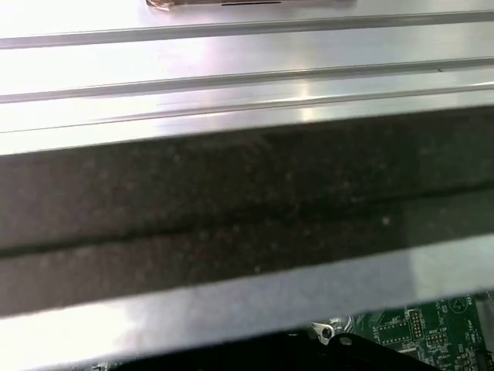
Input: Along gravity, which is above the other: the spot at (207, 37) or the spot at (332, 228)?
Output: the spot at (332, 228)
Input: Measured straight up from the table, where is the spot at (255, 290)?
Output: about 17.7 cm
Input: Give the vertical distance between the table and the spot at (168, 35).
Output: about 0.0 cm
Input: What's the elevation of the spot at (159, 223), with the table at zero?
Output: about 17.7 cm
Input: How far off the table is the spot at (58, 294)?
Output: about 17.7 cm
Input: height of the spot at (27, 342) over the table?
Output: about 17.7 cm
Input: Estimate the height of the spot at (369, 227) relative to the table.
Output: about 17.8 cm
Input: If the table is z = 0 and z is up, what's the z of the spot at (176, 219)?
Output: about 17.8 cm
